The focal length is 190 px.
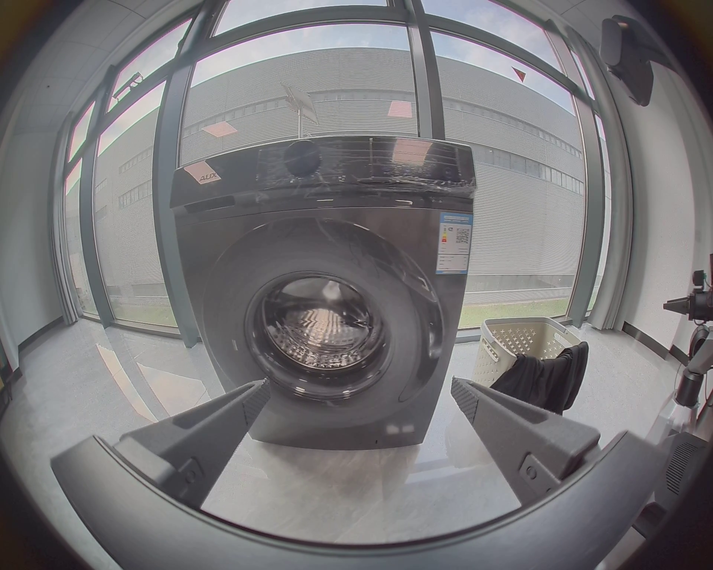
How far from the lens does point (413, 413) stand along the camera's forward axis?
1.465 ft

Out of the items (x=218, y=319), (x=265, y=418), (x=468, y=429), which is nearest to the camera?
(x=218, y=319)

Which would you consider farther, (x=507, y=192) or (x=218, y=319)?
(x=507, y=192)

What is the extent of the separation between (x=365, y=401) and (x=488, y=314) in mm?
1107

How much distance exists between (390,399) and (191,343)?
1.304 meters

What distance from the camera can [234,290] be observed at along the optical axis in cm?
30.7

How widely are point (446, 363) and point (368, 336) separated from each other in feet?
0.628

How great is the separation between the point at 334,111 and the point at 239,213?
0.893m

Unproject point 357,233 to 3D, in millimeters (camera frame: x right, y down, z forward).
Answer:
(2, -83, 303)

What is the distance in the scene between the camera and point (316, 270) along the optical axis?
323 mm

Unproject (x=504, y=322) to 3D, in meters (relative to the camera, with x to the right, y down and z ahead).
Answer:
(0.585, 0.146, 0.638)

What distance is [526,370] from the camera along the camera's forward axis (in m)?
0.402

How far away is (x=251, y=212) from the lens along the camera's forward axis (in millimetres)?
287

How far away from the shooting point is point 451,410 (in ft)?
2.096

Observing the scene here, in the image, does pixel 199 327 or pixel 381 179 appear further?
pixel 199 327

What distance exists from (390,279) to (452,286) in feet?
0.390

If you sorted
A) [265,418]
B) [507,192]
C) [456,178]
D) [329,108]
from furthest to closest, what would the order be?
[507,192], [329,108], [265,418], [456,178]

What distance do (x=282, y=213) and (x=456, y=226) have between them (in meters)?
0.293

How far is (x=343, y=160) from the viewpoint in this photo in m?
0.264

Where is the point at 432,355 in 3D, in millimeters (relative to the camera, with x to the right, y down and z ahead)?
(163, 149, 383)

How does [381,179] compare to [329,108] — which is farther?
[329,108]

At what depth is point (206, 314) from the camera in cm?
31.6

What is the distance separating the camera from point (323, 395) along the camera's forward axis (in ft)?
1.350
